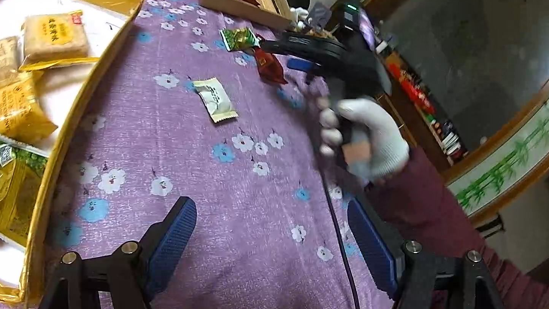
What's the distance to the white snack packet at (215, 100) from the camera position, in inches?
9.3 in
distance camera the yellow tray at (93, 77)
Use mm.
134 mm
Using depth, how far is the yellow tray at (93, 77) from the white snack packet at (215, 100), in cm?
12.8 cm
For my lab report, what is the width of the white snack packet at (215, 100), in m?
0.027 m
